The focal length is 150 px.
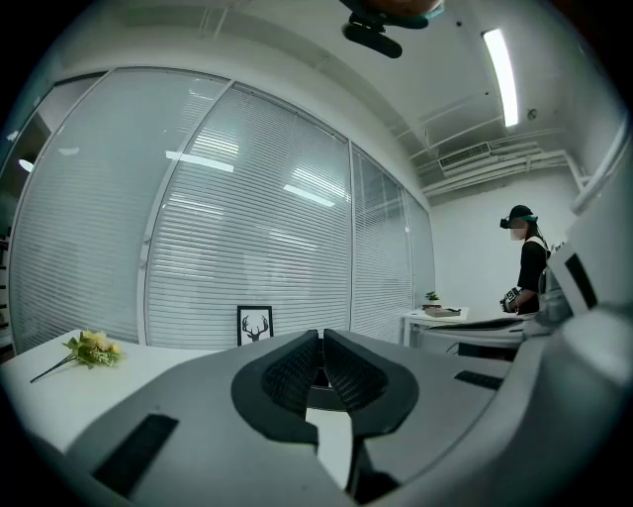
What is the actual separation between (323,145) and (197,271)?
1.197 metres

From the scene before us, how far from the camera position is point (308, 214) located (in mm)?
859

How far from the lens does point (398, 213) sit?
62.46 inches

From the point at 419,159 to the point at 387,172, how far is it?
66.09 inches

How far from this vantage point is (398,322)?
1339mm

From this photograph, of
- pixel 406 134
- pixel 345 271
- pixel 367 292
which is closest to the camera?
pixel 345 271

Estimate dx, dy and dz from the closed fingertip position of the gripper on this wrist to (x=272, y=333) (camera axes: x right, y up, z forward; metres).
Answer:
(-0.208, -0.294, 0.494)

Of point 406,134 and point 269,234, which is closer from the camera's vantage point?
point 269,234

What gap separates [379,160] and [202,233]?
1862 millimetres

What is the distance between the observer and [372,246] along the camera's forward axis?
1.186 metres

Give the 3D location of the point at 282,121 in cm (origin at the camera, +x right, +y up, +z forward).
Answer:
(-24.7, 93.7, 82.8)

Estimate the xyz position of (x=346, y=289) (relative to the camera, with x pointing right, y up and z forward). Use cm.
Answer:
(19.1, -23.0, 96.2)

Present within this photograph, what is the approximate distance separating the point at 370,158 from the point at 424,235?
152.6 centimetres

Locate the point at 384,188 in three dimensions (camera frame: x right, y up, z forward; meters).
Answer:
(0.728, 0.725, 1.480)

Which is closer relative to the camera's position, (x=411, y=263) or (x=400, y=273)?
(x=400, y=273)

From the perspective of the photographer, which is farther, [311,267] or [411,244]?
[411,244]

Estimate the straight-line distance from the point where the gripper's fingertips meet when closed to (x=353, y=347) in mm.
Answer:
35

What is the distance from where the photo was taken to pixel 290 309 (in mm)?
728

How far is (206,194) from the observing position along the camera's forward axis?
55.7 centimetres

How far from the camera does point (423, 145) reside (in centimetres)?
193.6

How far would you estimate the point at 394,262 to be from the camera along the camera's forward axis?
1377 mm

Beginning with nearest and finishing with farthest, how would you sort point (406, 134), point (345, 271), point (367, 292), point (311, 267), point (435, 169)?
point (311, 267)
point (345, 271)
point (367, 292)
point (406, 134)
point (435, 169)

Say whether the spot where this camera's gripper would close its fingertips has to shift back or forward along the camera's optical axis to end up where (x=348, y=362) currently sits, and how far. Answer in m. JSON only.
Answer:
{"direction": "back", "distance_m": 0.036}

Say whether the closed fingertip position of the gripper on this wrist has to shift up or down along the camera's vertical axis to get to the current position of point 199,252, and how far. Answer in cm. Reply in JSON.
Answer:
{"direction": "up", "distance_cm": 6.5}

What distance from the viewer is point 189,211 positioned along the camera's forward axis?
512 millimetres

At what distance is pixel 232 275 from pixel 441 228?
128.88 inches
